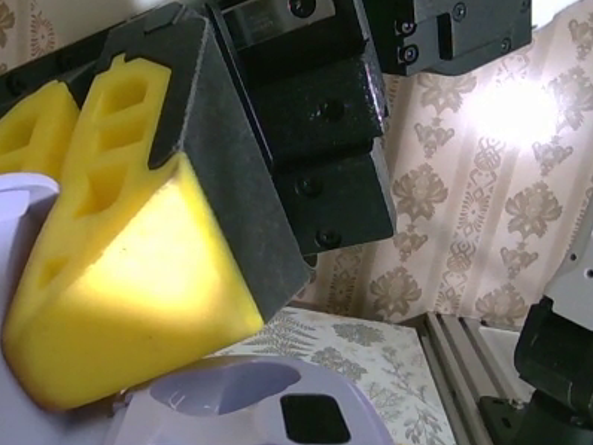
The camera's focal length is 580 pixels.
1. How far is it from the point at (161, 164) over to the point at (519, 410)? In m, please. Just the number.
0.569
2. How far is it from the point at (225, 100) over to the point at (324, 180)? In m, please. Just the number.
0.042
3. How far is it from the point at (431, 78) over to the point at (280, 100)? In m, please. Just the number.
0.614
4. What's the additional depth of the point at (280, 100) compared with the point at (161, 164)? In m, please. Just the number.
0.054
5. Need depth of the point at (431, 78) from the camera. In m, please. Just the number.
0.713
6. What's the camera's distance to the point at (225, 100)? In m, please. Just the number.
0.106
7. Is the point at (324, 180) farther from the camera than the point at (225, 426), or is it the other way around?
point at (324, 180)
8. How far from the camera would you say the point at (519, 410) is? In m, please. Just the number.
0.567
